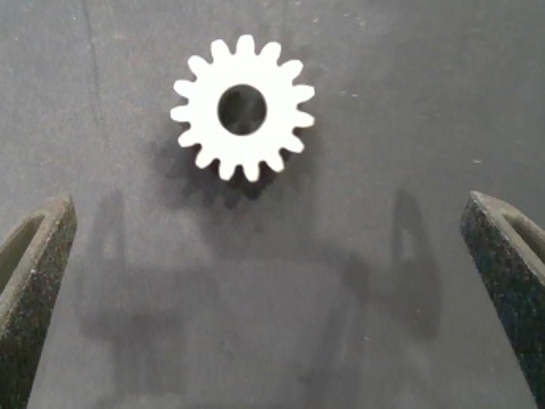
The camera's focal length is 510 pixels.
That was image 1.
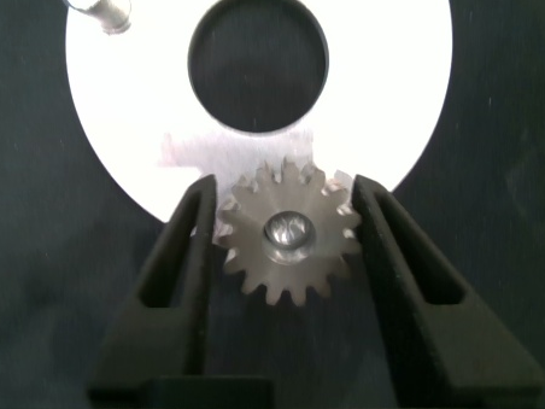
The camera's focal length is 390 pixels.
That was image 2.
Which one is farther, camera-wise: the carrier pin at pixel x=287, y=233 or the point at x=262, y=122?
The point at x=262, y=122, by depth.
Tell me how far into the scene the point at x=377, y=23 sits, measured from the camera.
Around 138 millimetres.
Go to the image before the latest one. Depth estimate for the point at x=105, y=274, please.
The camera is 181 millimetres from the point at x=105, y=274.
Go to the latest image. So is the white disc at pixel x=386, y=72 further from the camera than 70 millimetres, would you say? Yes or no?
yes
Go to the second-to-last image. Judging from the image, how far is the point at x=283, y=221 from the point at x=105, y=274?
That's roughly 67 millimetres.
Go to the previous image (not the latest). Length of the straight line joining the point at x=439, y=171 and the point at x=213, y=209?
Best guess: 78 millimetres.
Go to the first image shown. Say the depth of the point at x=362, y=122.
Somewhere near 176 millimetres.
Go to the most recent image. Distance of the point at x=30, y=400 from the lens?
Around 174 millimetres.
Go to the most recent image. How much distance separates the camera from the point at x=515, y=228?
Close to 161 millimetres.
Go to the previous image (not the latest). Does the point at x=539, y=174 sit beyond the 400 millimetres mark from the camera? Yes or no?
no
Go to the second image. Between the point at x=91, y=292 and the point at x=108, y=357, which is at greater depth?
The farther one is the point at x=91, y=292.
